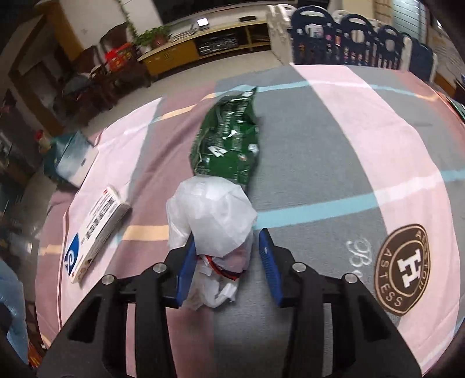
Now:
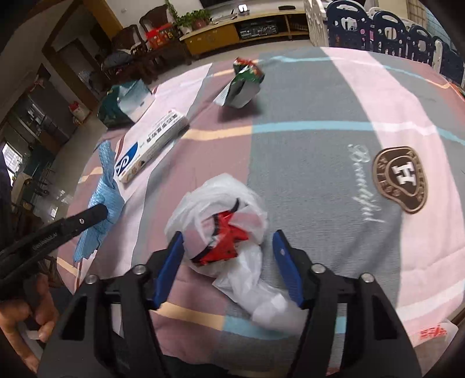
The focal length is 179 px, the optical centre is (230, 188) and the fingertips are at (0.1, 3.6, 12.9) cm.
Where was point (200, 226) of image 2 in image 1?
out of view
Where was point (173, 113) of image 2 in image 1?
[108, 195]
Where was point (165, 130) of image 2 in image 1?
[102, 224]
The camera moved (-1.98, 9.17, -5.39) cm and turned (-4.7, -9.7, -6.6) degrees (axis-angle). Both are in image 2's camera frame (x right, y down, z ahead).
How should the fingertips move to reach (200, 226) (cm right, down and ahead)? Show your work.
Match in image 1: out of view, so can't triangulate
Depth by eye ≈ 11.1 cm
Right of the camera = (x − centre x) × depth / focal length = (200 − 230) × 11.1 / 179 = -1.9 cm
Down from the camera = (y − centre y) × depth / focal length = (226 − 188) × 11.1 / 179 = 2.4 cm
From the fingertips = (right, down, depth) − fingertips = (-1.9, 2.4, 11.1) − (0.1, 3.6, 12.9) = (-2.0, -1.2, -1.8) cm
Is that point where the fingertips would close? maybe
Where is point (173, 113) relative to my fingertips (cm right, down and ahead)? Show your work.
Match in image 1: (108, 195)
Lens distortion: too large to triangulate
Depth by eye ≈ 24.3 cm
Right of the camera ≈ -8.6 cm
Down from the camera ≈ -11.3 cm
From the fingertips = (right, down, depth) − fingertips = (-8.6, -11.3, 24.3) − (0.1, 3.6, 12.9) = (-8.7, -14.9, 11.4) cm
Is that point where the fingertips would close? no
